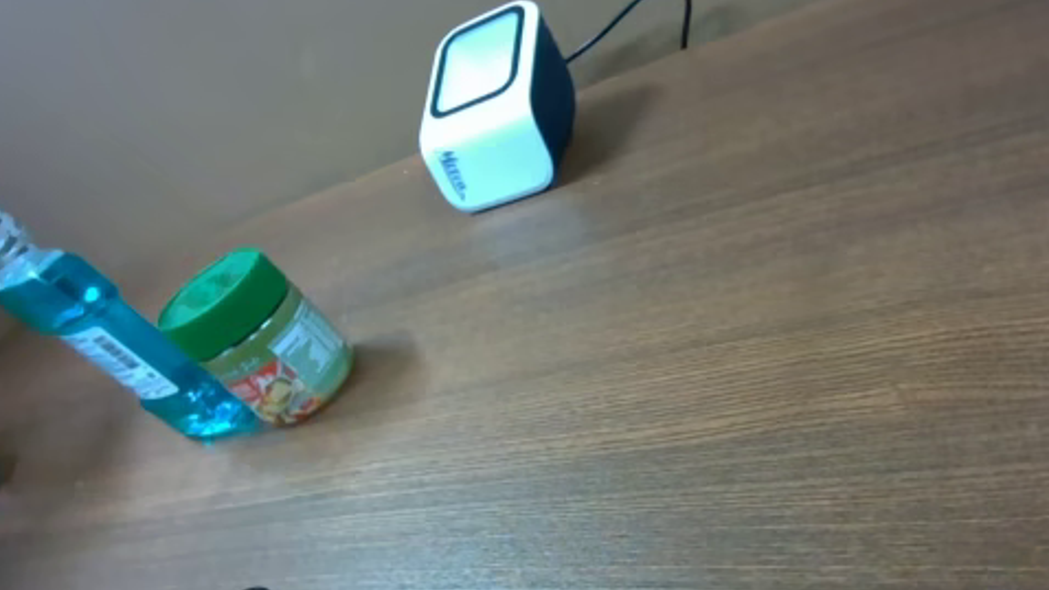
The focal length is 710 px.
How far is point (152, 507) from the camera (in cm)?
41.8
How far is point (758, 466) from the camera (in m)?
0.25
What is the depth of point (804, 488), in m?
0.24
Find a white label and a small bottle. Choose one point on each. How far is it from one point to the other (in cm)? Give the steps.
White label: pixel (97, 345), depth ≈ 39.1 cm
Small bottle: pixel (53, 290), depth ≈ 36.5 cm
Gap in the image plane ≈ 2.8 cm
Depth gap = 39.1 − 36.5 = 2.6 cm
Total distance = √(gap in the image plane² + depth gap²) = √(2.8² + 2.6²) = 3.8 cm
